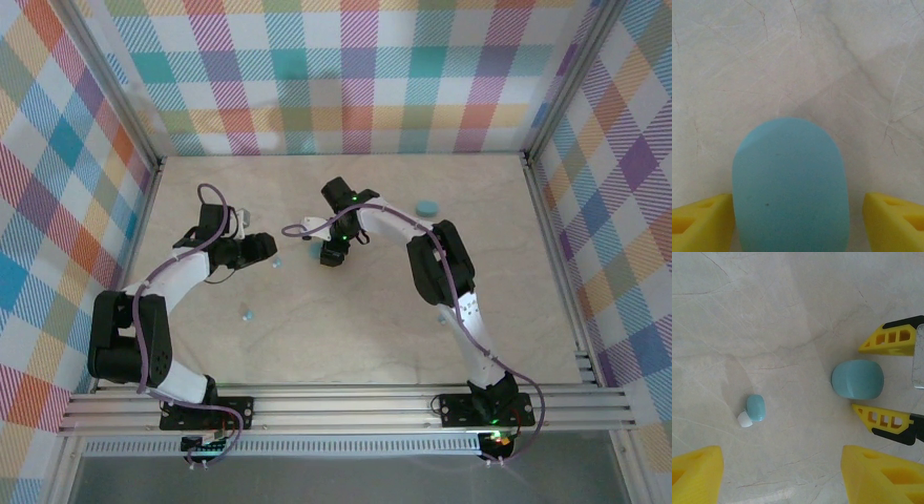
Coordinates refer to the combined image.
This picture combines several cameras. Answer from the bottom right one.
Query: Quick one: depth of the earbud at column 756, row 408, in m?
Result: 0.159 m, roughly.
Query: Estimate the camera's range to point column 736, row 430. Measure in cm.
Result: Depth: 16.2 cm.
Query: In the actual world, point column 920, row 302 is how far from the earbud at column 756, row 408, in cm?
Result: roughly 31.3 cm
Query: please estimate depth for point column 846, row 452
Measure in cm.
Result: Close to 8.4 cm.
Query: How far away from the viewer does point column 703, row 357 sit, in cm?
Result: Roughly 14.8 cm from the viewpoint.
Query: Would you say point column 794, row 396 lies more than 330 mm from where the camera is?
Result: no
